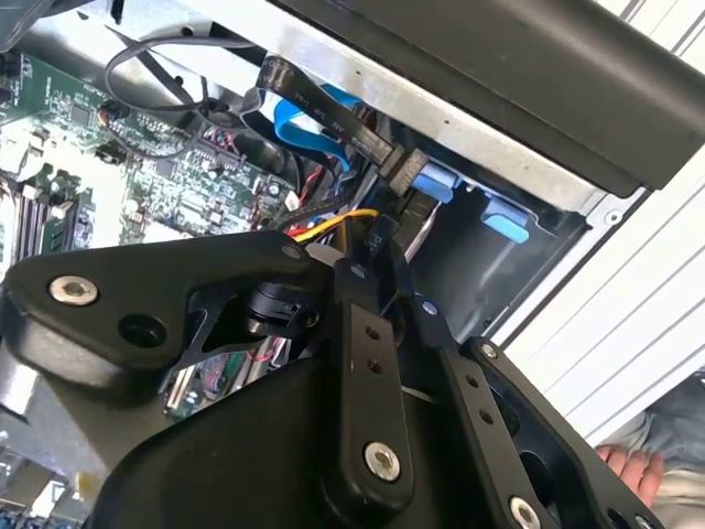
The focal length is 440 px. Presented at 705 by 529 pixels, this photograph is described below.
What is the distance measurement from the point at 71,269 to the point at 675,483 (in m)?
0.953

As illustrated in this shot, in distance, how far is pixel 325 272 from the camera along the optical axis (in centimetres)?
11.8

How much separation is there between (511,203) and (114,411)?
134mm

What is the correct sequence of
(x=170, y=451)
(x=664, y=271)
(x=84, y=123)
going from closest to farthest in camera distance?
1. (x=170, y=451)
2. (x=84, y=123)
3. (x=664, y=271)

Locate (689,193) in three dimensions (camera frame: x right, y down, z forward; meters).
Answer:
(0.241, -0.050, 0.307)

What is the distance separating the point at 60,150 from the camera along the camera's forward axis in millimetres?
292

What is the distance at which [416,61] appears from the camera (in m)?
0.116

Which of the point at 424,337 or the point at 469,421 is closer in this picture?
the point at 469,421

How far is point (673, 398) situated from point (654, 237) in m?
0.576

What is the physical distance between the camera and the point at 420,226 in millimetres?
161

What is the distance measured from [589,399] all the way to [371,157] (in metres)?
0.400

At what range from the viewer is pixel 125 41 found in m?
0.253

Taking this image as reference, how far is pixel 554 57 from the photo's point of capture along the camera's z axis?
0.114 metres

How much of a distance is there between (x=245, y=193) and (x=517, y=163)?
0.212 m

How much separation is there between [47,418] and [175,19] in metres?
0.168

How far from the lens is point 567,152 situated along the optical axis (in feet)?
0.414

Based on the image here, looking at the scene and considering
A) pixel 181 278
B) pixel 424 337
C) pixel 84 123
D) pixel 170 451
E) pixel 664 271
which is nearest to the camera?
pixel 170 451

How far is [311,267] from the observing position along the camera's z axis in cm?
11.3

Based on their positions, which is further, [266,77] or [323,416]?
[266,77]

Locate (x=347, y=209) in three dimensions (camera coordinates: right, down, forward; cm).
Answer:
(-0.2, -2.3, 18.2)

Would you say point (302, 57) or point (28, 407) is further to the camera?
point (302, 57)

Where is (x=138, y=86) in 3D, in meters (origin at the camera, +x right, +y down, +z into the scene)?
(-0.137, -0.114, 0.277)

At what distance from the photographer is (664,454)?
0.699 meters
